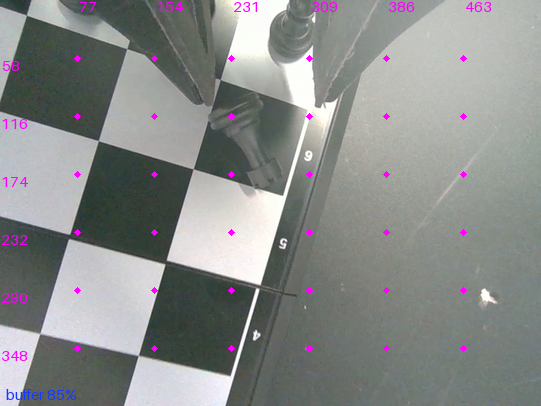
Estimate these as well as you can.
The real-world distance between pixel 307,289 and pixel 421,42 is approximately 11cm.
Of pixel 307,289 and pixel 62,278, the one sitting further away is pixel 307,289.
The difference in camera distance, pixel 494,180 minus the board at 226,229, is 3cm.
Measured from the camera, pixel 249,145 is 10cm away.
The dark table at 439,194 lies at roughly 14cm from the camera.
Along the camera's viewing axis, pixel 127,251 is 11cm out.
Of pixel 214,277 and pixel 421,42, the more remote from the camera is pixel 421,42.
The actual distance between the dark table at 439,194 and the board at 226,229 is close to 9cm.
